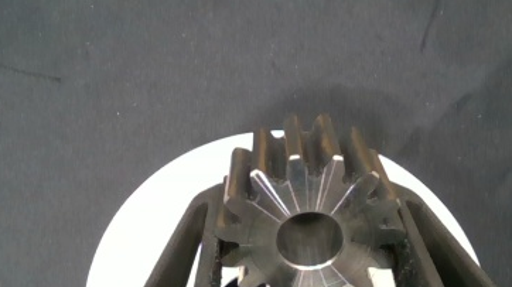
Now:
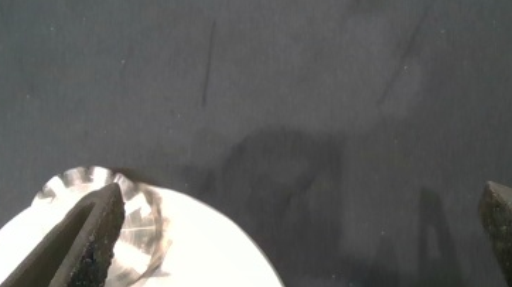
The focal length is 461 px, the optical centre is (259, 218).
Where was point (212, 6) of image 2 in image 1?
out of view
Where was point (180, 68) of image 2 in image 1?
[401, 0]
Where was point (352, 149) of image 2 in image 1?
out of view
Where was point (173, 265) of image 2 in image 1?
hidden
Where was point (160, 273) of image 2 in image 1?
hidden
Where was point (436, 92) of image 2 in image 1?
out of view
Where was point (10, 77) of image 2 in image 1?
out of view
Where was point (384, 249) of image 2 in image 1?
out of view
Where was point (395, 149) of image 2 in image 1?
out of view
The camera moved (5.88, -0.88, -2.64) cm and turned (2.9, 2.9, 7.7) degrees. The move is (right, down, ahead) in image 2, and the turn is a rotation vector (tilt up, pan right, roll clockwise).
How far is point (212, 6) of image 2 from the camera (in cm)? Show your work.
Match in image 1: out of view, so can't triangulate
Depth ≈ 17.4 cm
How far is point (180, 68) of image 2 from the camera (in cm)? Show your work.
Match in image 1: (401, 0)
Lens distortion: small
Corrected for the turn = (401, 0) rotated by (-2.9, -2.9, -7.7) degrees = (345, 16)
Disparity in x = 345 − 180 = 165 px
Pixels from centre = 345 − 259 = 86 px
Depth = (focal length × move right − pixels from centre × move ahead) ÷ disparity = (461 × 5.88 − 86 × (-2.64)) ÷ 165 = (2710.68 − (-227.04)) ÷ 165 = 2937.72 ÷ 165 = 17.8 cm
